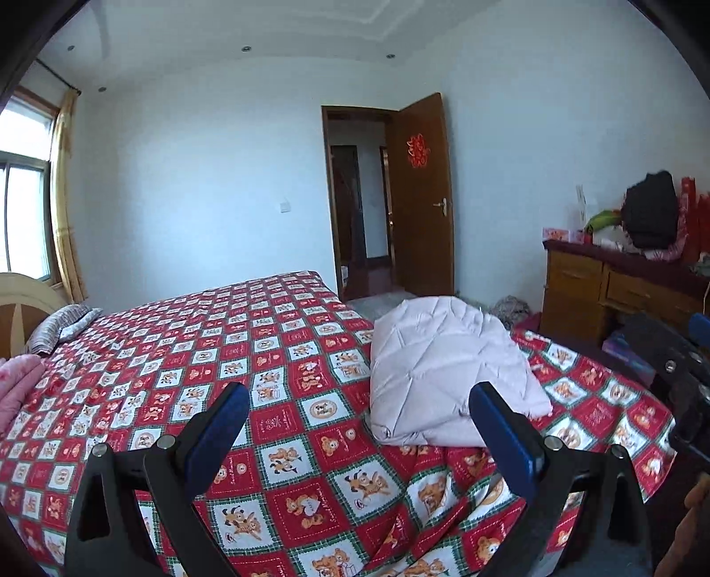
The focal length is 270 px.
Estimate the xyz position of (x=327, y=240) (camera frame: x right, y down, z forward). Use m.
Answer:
(-0.285, -0.623, 2.525)

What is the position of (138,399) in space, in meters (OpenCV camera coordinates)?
(-0.527, 0.223, 0.475)

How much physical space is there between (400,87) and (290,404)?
10.195 feet

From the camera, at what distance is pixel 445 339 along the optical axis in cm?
37.1

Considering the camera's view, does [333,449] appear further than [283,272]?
No

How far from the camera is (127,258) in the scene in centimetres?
175.2

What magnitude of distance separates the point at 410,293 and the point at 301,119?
7.068 ft

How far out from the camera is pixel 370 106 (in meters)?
2.235

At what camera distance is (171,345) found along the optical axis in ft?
2.412

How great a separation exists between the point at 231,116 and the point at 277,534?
105.95 inches

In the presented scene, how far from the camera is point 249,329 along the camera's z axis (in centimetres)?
84.2

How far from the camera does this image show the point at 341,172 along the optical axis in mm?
3831

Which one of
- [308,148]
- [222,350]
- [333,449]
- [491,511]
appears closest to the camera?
[491,511]

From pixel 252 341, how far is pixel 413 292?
2.383 meters

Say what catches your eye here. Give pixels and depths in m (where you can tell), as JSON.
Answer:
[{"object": "folded pale pink quilted coat", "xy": [444, 377], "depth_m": 0.306}, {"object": "pink cloth", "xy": [13, 386]}, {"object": "patterned bedspread", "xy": [187, 364], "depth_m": 0.637}, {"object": "striped pillow", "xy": [51, 328]}, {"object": "open brown door", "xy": [422, 195], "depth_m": 2.372}, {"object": "wooden dresser", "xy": [599, 284]}]

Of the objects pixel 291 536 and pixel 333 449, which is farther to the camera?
pixel 333 449

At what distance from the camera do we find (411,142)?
7.397ft

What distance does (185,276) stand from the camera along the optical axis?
6.704ft
